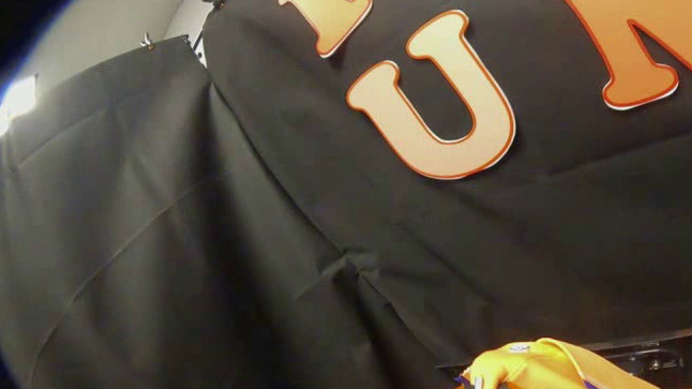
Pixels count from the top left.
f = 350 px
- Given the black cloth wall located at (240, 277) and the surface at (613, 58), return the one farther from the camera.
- The black cloth wall located at (240, 277)
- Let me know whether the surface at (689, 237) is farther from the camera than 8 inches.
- Yes
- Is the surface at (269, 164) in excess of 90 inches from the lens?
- No
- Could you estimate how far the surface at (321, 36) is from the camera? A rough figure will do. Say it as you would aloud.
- Twenty-eight inches
